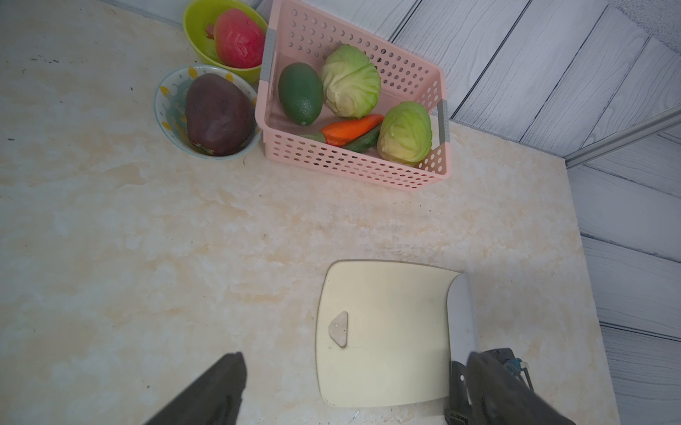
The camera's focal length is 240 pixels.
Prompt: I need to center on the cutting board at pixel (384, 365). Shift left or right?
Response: right

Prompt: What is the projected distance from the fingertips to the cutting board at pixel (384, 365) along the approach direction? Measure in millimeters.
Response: about 161 mm

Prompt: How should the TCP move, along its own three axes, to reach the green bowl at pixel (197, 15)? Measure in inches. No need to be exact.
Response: left 8 in, up 7 in, forward 14 in

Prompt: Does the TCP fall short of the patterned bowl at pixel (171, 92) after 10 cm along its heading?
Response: yes

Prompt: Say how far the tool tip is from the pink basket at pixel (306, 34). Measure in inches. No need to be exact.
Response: about 17 in

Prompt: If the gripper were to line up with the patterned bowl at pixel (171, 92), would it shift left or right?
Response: left

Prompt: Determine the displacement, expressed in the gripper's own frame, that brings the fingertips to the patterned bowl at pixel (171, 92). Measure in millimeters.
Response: left 209 mm, up 86 mm, forward 259 mm

